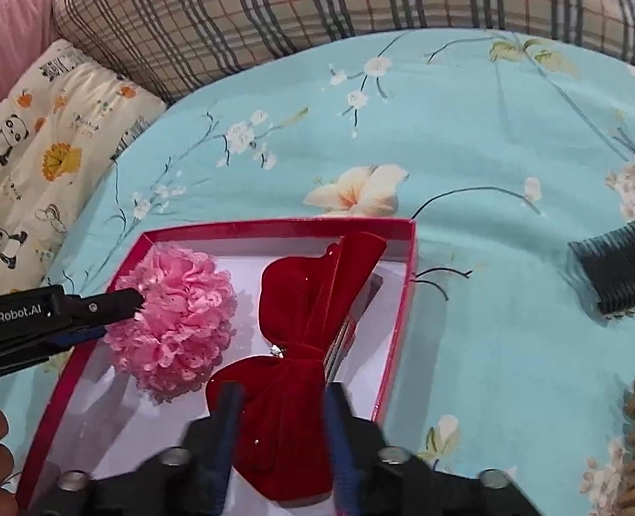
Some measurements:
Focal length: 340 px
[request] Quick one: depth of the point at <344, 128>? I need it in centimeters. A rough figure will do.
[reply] 24 centimeters from the camera.
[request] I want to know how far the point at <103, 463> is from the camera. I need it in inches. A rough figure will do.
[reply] 6 inches or so.
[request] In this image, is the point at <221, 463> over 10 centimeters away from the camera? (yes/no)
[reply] no
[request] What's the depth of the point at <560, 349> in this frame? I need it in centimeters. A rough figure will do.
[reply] Close to 12 centimeters.
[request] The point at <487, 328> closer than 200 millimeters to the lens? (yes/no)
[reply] yes
